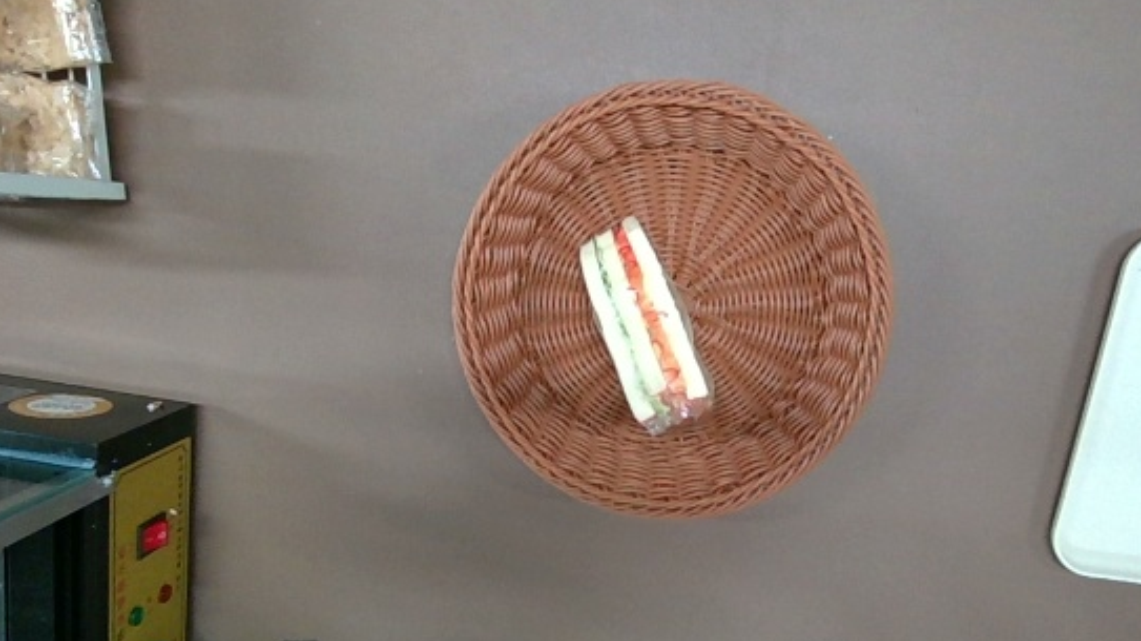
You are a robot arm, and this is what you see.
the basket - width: 292 millimetres
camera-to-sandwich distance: 511 millimetres
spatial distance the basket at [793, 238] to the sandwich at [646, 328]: 141 millimetres
